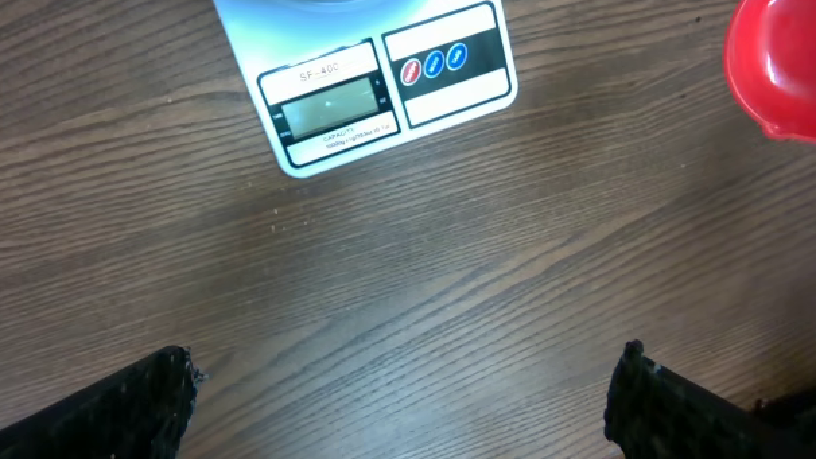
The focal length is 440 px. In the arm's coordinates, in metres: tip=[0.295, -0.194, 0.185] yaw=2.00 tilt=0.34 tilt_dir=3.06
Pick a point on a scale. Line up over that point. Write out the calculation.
Scale: at (372, 53)
Spot straight below the gripper: (355, 222)
Gap right in the picture ≈ 0.008 m
Gap up in the picture ≈ 0.100 m
Picture right, in the arm's axes = (cos(yaw), sin(yaw)) = (cos(2.00), sin(2.00)) = (-0.416, 0.909)
Picture up, in the arm's axes = (-sin(yaw), cos(yaw)) = (-0.909, -0.416)
Move = gap right · picture right + gap up · picture up = 0.008 · (-0.416, 0.909) + 0.100 · (-0.909, -0.416) = (-0.094, -0.034) m
Goal = tip + move = (0.295, -0.194) + (-0.094, -0.034) = (0.201, -0.228) m
Length of the move = √((-0.094)² + (-0.034)²) = 0.100 m
Already lined up (within 0.02 m)? 0.100 ≥ 0.02, so no
